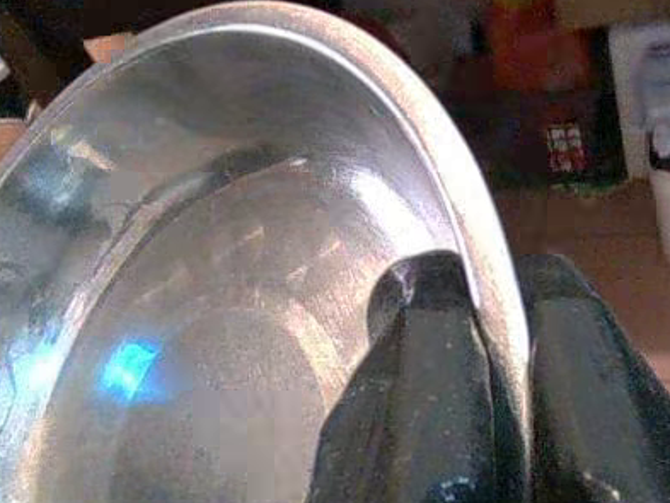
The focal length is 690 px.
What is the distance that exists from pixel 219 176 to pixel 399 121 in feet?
0.259

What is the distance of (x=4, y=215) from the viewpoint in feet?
0.587

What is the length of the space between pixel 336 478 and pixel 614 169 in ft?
3.881

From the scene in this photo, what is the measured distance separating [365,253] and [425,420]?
0.068 m

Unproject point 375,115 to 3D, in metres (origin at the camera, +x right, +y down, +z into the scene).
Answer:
(0.006, -0.021, 0.104)

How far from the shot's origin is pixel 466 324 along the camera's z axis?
0.073m

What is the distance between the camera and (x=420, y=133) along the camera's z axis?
0.088 metres

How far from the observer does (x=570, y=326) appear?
0.070m

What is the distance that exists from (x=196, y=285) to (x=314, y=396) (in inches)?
1.92

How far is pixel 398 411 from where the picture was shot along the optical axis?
6.4 centimetres

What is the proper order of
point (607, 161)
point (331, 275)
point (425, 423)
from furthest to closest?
point (607, 161) > point (331, 275) > point (425, 423)

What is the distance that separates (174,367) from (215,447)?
26 millimetres

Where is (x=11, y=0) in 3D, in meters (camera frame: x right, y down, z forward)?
(-0.342, -0.267, 0.771)

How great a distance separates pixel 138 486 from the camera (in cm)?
16.3

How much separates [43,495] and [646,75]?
0.910 meters

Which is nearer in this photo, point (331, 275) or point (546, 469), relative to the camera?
point (546, 469)

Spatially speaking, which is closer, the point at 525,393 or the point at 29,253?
the point at 525,393

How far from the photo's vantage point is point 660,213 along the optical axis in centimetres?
89.4

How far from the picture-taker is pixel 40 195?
0.176 metres

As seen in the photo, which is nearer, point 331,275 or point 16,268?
point 331,275

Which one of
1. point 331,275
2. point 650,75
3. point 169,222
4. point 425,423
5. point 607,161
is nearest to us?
point 425,423

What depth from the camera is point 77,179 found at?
17.4 centimetres

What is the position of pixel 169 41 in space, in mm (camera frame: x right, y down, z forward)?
(-31, -39, 133)
